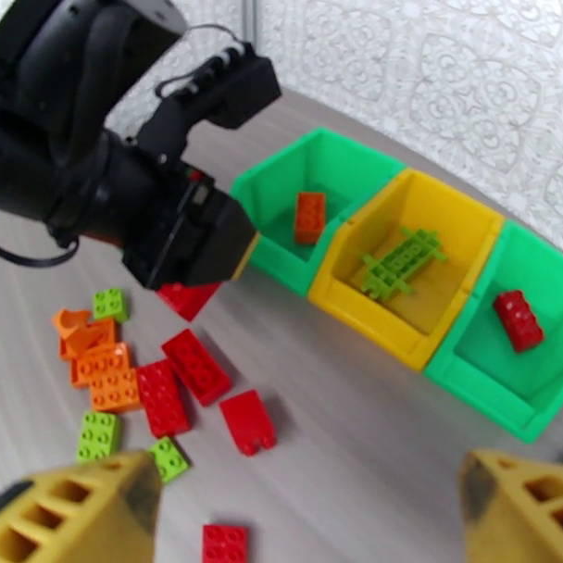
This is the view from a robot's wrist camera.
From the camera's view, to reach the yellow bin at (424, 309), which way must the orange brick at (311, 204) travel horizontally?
right

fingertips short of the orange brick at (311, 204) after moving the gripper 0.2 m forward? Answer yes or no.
yes

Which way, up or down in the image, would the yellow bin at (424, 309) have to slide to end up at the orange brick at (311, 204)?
up

